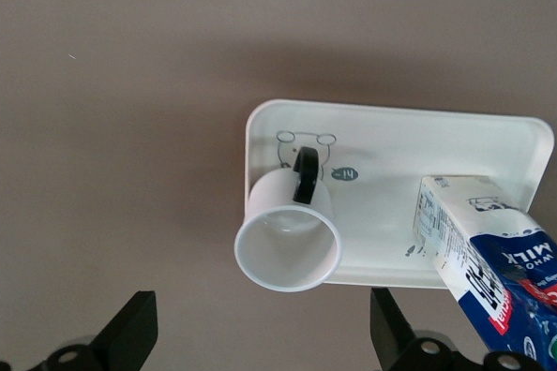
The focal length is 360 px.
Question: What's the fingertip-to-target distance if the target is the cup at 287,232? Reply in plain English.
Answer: The separation between the fingertips and the cup at 287,232 measures 24.8 cm.

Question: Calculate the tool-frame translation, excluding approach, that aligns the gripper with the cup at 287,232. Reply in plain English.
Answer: The alignment correction needed for the cup at 287,232 in gripper coordinates is 0.8 cm right and 4.1 cm down.

